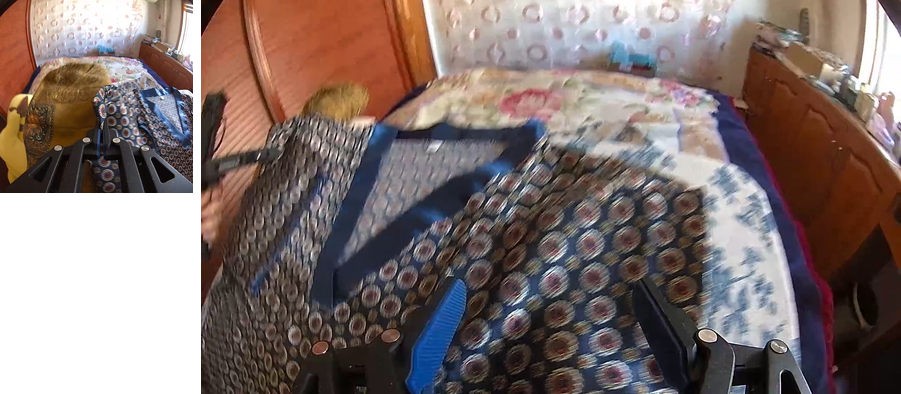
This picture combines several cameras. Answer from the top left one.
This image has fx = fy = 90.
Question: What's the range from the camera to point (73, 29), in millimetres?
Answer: 1319 mm

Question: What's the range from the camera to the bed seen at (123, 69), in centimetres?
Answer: 94.2 cm

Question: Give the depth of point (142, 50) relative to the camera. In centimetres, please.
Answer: 172.9 cm

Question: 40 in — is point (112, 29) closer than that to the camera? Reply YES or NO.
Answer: NO

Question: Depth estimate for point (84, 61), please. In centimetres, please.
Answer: 103.1 cm

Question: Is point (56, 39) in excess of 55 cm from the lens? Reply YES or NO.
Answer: YES

